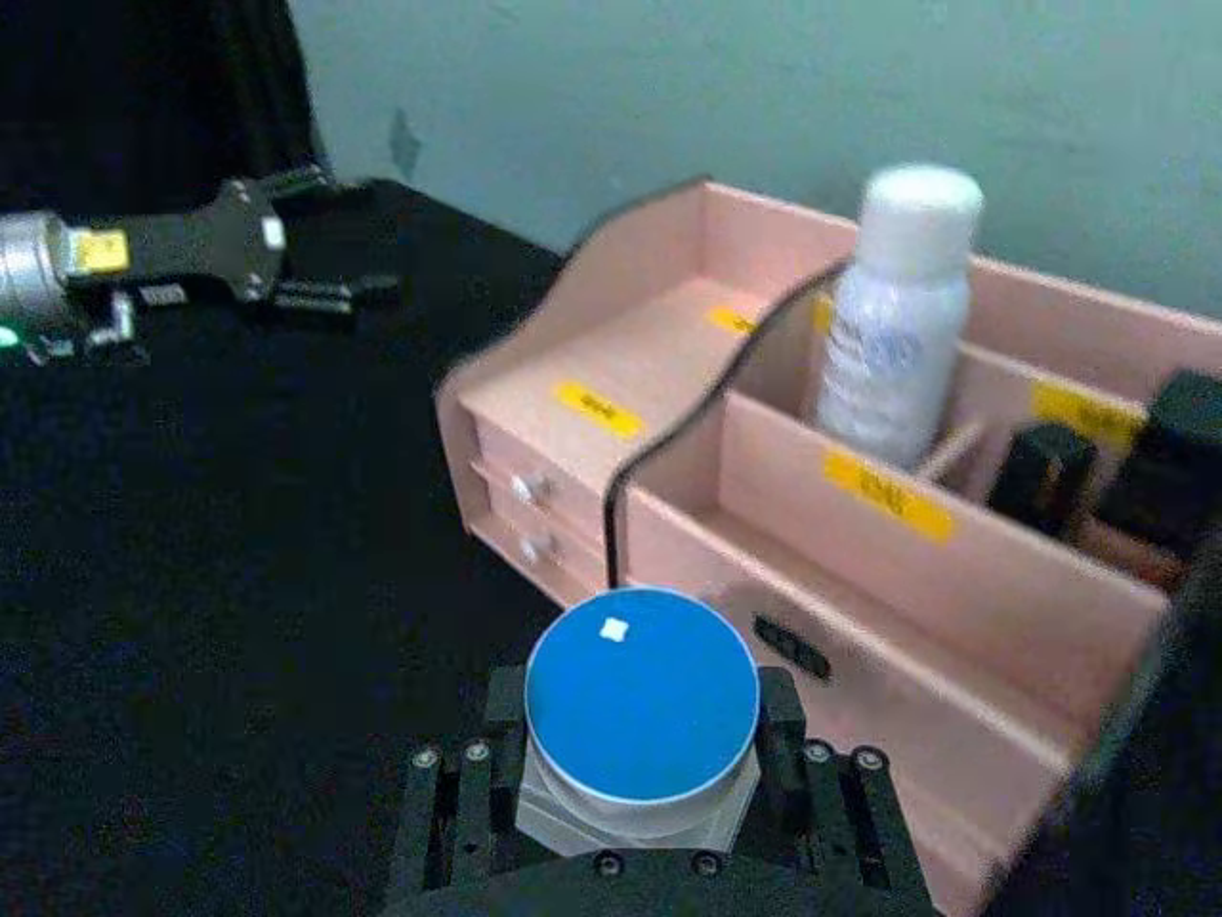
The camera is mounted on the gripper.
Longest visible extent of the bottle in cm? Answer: Approx. 9.8cm.
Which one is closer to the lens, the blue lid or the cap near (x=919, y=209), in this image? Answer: The blue lid.
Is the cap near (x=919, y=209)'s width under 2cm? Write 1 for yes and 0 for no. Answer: 0
